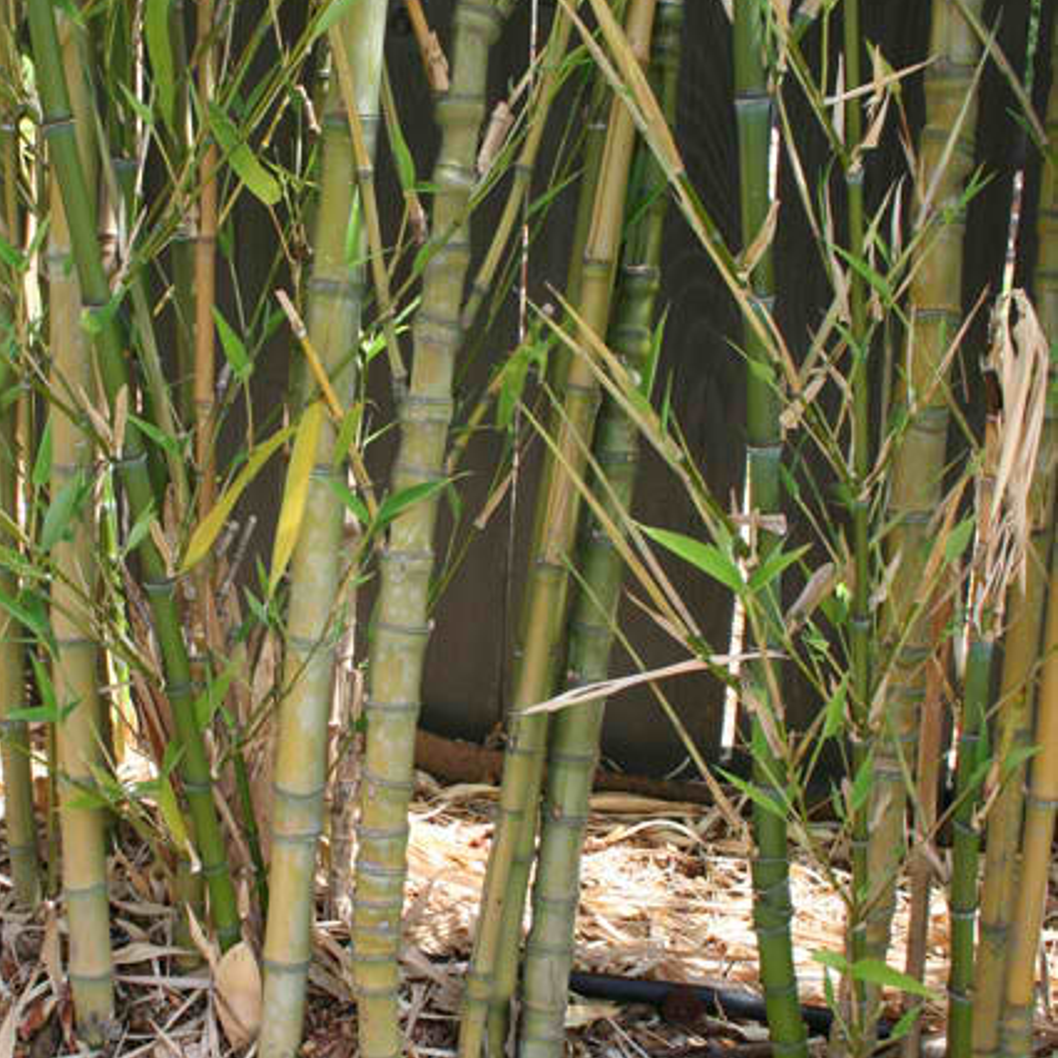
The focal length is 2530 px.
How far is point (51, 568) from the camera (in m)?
1.874
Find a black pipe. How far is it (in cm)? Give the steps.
Position in the image: (690, 999)
Edge pixels: (571, 982), (830, 1019)
Size in pixels = sqrt((830 - 571)^2 + (1019 - 982)^2) = 262 px
True size: about 21.7 cm
Distance from the camera = focal length * true size / size in pixels = 2530 * 21.7 / 262 = 209.5 cm
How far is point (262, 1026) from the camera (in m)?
1.992
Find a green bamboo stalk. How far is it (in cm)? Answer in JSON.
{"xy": [593, 596], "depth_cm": 188.2}
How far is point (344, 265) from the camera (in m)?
1.793
